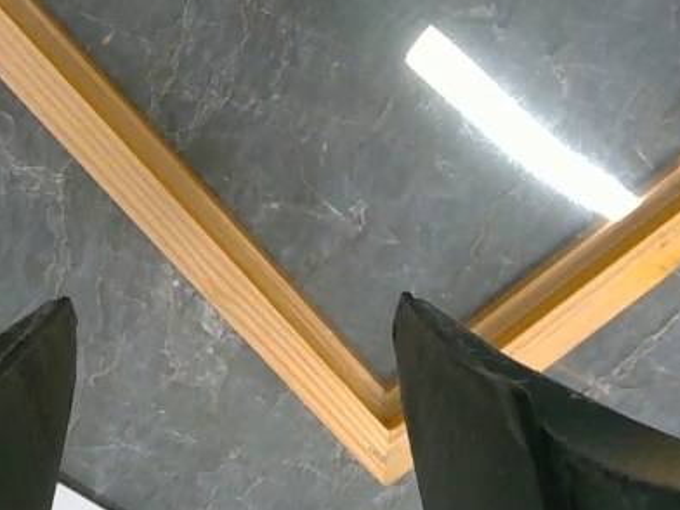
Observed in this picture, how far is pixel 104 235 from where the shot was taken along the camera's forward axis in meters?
0.248

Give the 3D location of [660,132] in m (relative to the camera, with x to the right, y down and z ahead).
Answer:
(0.101, -0.039, 0.253)

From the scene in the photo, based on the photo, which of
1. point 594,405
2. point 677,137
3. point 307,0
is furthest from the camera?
point 677,137

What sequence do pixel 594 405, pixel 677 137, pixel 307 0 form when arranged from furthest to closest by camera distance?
pixel 677 137
pixel 307 0
pixel 594 405

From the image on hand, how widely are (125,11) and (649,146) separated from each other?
0.173 m

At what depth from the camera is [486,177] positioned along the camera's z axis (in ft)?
0.828

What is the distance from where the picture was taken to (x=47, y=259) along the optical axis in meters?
0.249

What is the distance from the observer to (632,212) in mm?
255

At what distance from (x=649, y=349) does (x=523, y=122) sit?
9.1cm

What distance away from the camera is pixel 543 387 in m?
0.104

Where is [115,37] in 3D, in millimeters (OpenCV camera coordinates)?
(-72, -70, 231)

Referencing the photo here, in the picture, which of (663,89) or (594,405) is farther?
(663,89)

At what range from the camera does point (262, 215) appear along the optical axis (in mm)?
250

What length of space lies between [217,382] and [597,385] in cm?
13.2

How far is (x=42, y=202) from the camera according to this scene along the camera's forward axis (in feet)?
0.798

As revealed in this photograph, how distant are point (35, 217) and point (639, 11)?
20.5cm

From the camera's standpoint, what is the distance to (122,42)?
23.2 centimetres

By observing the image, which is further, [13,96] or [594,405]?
[13,96]

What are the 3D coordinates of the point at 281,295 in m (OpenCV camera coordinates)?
(-0.020, 0.014, 0.254)

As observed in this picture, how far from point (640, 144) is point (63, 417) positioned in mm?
200

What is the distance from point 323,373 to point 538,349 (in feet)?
0.226

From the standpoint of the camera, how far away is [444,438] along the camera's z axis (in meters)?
0.120

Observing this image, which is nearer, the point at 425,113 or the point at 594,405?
the point at 594,405
